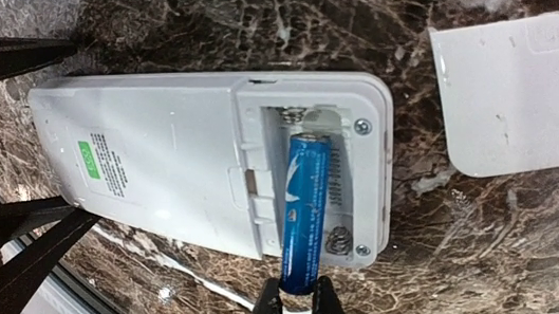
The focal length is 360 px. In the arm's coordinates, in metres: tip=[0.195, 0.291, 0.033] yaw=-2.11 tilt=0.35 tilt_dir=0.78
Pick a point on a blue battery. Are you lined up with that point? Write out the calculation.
Blue battery: at (309, 148)
Spot straight below the gripper: (319, 244)
Gap right in the picture: about 0.001 m
Gap up in the picture: about 0.044 m
Picture right, in the arm's axes = (cos(yaw), sin(yaw)) = (cos(-2.11), sin(-2.11)) = (-0.513, -0.858)
Picture up, in the arm's axes = (-sin(yaw), cos(yaw)) = (0.858, -0.513)
Move = gap right * picture right + gap up * picture up = 0.001 * (-0.513, -0.858) + 0.044 * (0.858, -0.513) = (0.037, -0.023) m
Goal = tip + move = (0.195, 0.291) + (0.037, -0.023) = (0.232, 0.268) m
Length of the move = sqrt(0.037^2 + (-0.023)^2) = 0.044 m
Lined up (within 0.02 m)? 0.044 >= 0.02, so no
